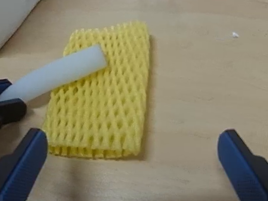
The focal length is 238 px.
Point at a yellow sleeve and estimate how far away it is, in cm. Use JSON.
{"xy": [109, 101], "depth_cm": 15.1}
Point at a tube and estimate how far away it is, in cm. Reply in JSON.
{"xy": [62, 72], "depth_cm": 16.1}
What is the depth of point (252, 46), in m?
0.185
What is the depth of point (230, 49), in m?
0.186
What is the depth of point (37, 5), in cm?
26.2
